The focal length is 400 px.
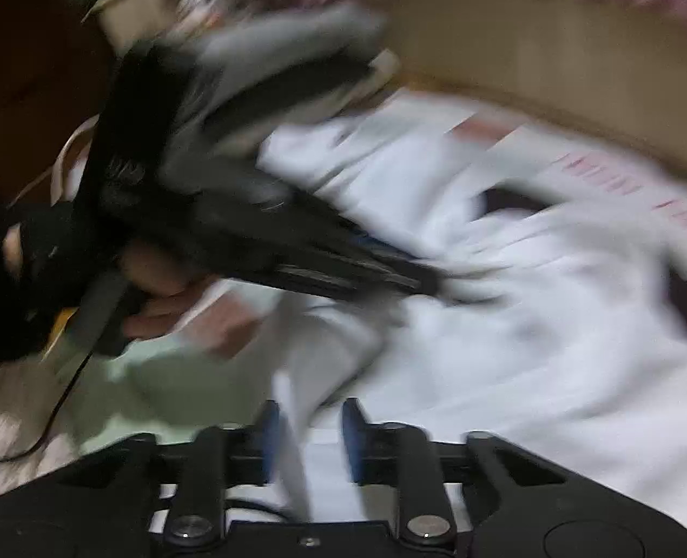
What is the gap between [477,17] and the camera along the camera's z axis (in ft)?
1.54

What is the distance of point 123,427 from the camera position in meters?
0.25

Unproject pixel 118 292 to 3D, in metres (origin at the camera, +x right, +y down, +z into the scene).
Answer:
(-0.099, 0.004, 0.160)

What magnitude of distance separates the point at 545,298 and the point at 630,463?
0.13 meters

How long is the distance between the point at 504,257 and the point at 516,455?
9.36 inches

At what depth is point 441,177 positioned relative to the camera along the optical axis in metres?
0.40

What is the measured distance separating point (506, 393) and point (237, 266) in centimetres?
17.3

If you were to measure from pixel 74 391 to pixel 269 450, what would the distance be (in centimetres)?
28.8

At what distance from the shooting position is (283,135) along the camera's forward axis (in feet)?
1.76

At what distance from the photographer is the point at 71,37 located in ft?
1.77

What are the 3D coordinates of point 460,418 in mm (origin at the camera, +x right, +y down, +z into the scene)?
(68, 78, 215)

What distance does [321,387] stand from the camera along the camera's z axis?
24.0 cm

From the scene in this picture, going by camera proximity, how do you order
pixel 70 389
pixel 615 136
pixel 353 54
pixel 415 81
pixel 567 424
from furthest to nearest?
1. pixel 415 81
2. pixel 353 54
3. pixel 615 136
4. pixel 70 389
5. pixel 567 424

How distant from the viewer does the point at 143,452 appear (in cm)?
7.4

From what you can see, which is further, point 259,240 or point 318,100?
point 318,100

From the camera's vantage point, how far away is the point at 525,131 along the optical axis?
443mm

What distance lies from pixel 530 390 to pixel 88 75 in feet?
2.83

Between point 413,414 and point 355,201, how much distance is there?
0.760ft

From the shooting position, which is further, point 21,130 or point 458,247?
point 21,130

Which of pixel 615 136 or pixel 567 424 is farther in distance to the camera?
pixel 615 136

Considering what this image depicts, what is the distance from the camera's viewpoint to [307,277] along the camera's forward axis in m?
0.14

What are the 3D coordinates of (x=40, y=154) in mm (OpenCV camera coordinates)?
(-586, -267, 606)

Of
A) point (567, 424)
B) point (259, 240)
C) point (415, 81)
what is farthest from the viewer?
point (415, 81)
